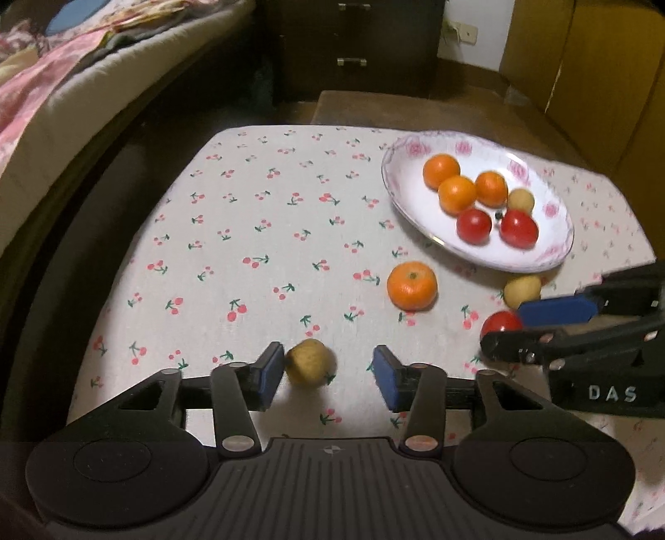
1. Estimate the distance between the camera and the longan seen at (523, 290). Give it in millimeters. Digits only.
191
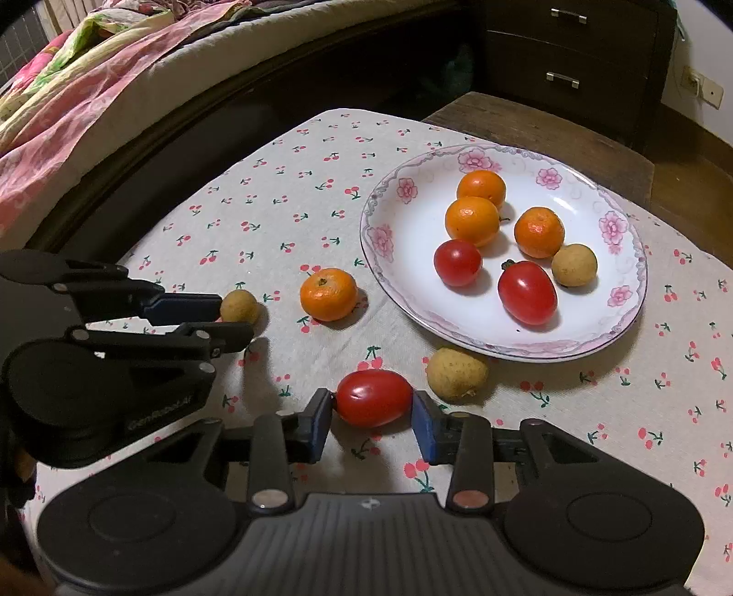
2. Estimate the distance between the camera and the wooden stool seen at (527, 124). Give it in millimeters. Digits only.
334
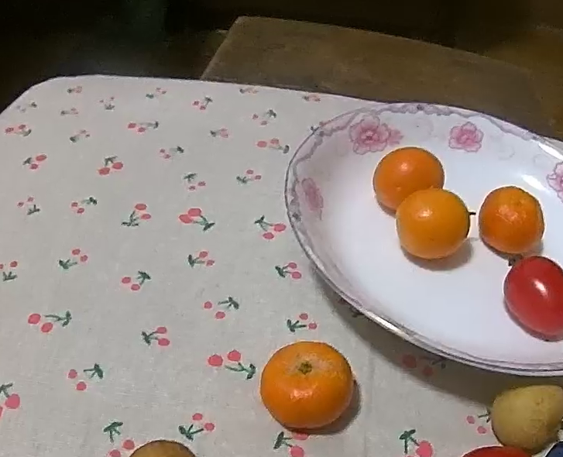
3. Estimate the distance between the camera and point (238, 205). Give it in millimeters. Digits only.
299
